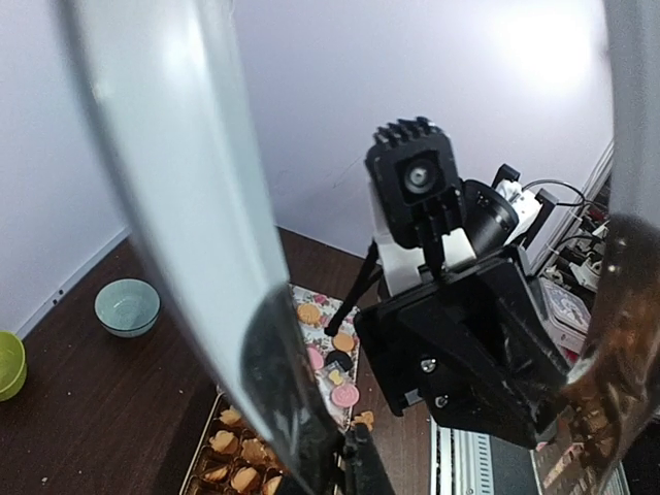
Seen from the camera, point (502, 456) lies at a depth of 52.8 cm.
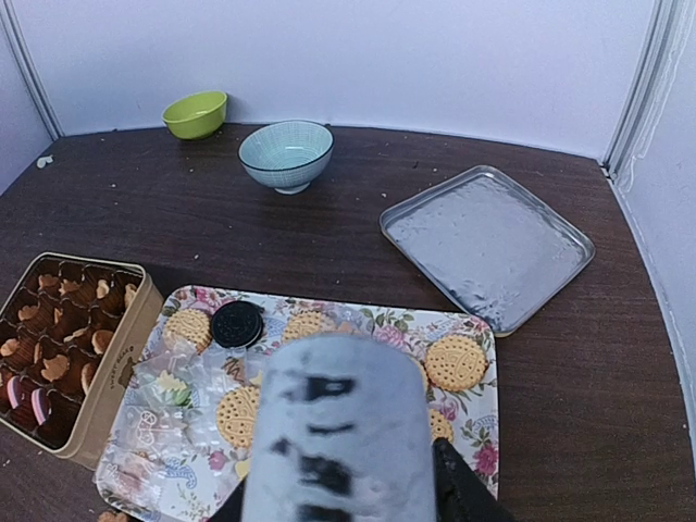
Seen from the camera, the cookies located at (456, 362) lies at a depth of 27.4 cm.
